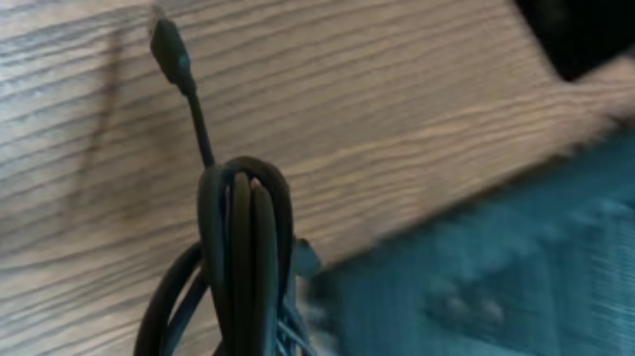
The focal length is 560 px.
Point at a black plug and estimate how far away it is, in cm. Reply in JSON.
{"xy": [168, 49], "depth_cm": 27.4}
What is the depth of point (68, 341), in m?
0.261
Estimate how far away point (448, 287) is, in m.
0.092
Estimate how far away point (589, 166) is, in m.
0.089
